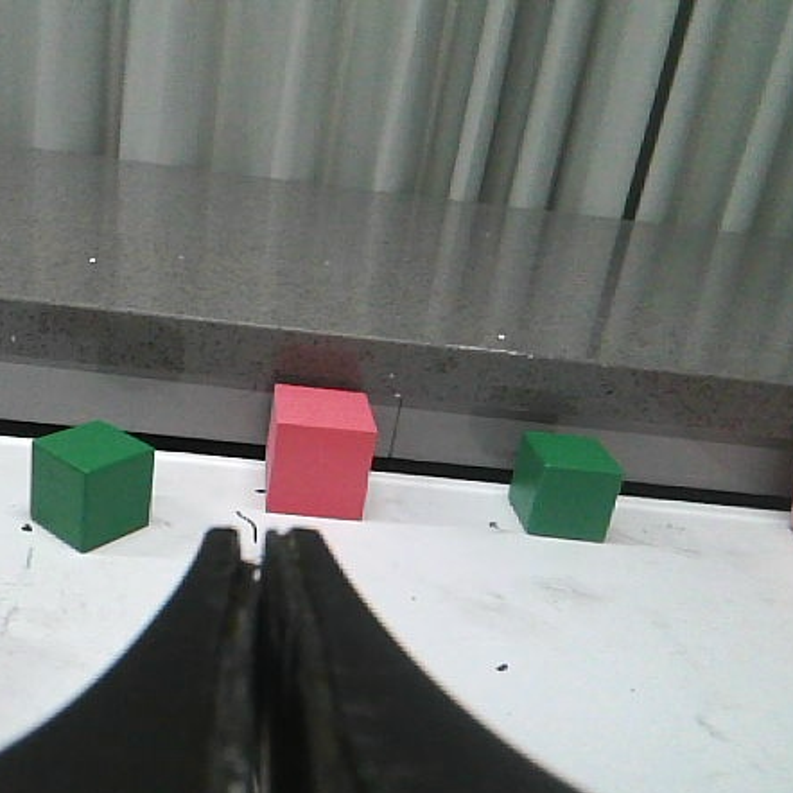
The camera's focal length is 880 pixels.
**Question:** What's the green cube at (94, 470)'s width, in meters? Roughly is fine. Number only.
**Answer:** 0.06

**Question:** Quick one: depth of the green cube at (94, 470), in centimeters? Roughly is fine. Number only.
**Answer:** 45

